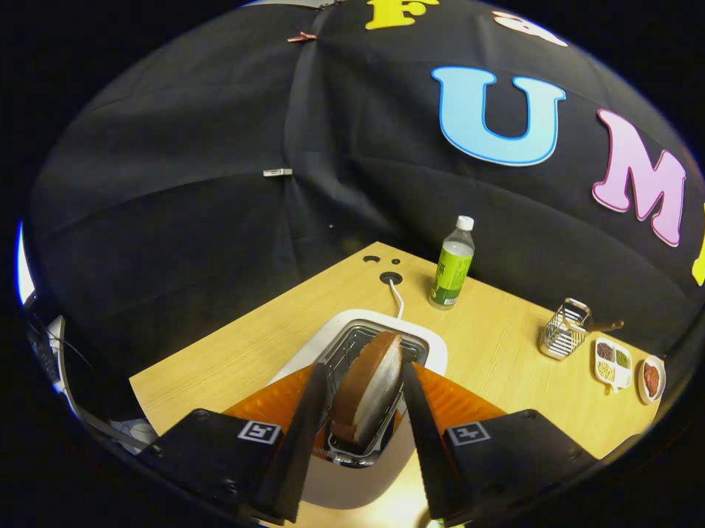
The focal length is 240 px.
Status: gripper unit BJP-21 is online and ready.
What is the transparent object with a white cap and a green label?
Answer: A plastic bottle
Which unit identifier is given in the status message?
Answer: BJP-21
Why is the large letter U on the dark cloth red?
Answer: The large letter U is blue, not red.
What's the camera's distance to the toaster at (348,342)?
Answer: approx. 214 mm
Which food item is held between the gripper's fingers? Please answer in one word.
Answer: Bread
